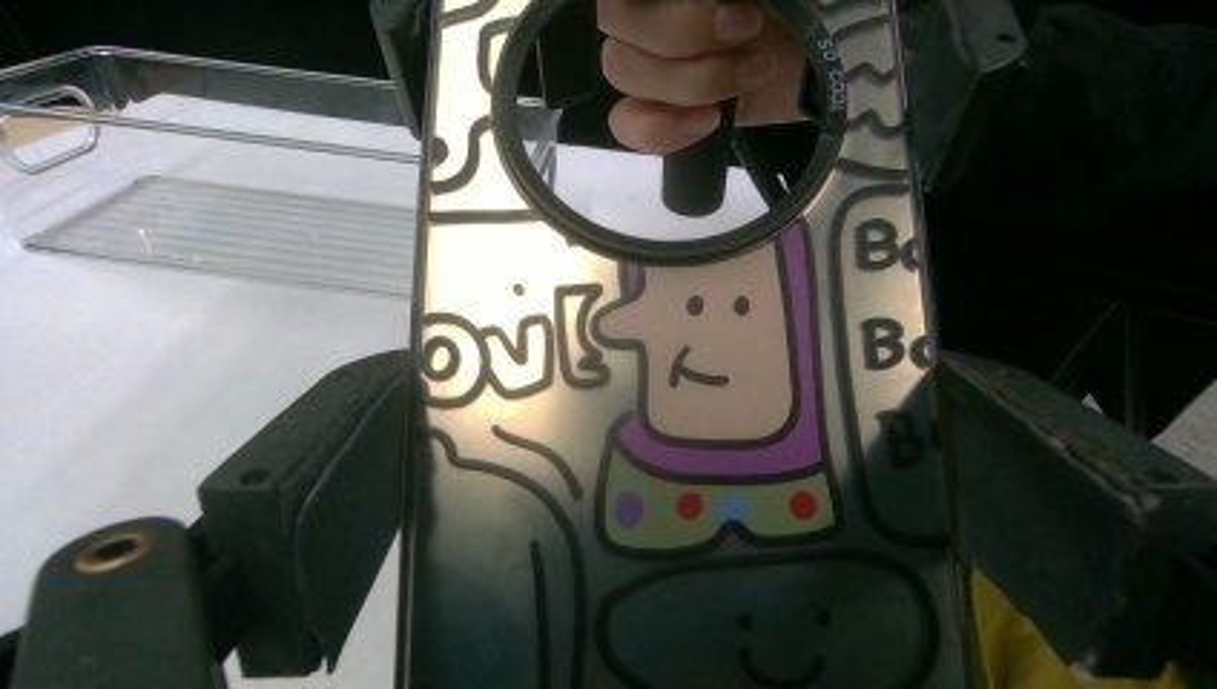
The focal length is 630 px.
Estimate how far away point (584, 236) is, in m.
0.08
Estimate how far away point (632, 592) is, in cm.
7.6
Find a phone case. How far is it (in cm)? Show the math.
Location: (678, 526)
Edge pixels: (414, 344), (931, 344)
Span in pixels = 931 - 414 = 517 px
True span: about 6.9 cm
Depth = focal length * true span / span in pixels = 630 * 6.9 / 517 = 8.4 cm
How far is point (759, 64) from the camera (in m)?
0.17
